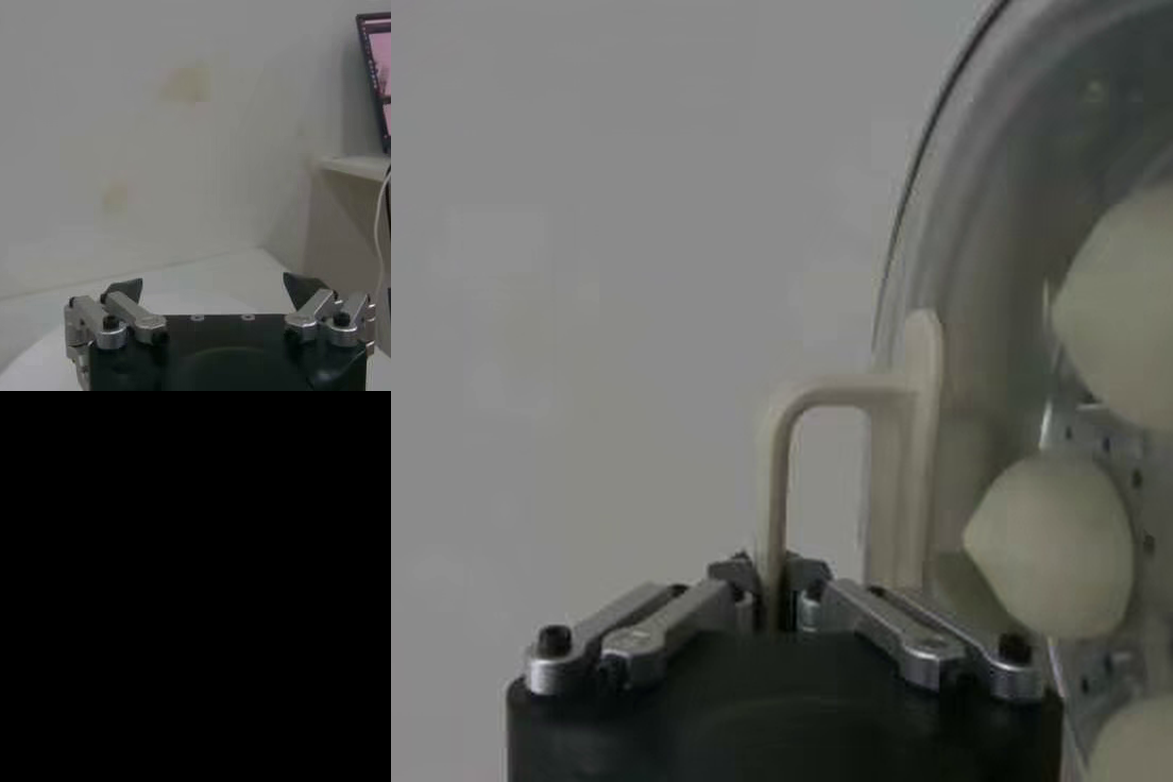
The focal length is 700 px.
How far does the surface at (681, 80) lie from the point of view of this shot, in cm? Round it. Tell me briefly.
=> I'd say 45 cm.
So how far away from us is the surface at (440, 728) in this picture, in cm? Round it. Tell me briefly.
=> Roughly 51 cm.
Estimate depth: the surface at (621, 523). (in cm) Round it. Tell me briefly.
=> I'd estimate 49 cm.
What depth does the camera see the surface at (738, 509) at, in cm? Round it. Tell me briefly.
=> Somewhere near 50 cm.
